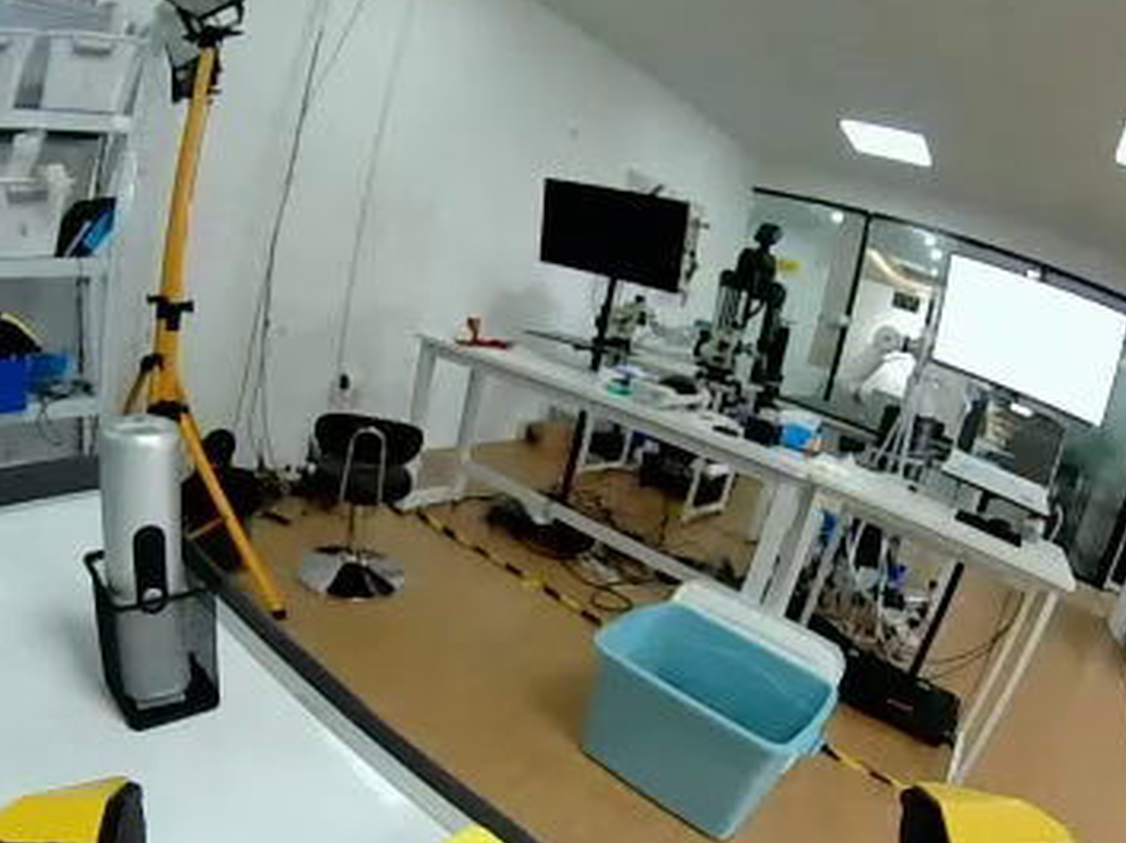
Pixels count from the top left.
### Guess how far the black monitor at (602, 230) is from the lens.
240.1 centimetres

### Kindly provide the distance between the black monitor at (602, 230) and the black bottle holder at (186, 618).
236.9 centimetres

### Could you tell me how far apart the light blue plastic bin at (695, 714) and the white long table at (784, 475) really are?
70.6 centimetres

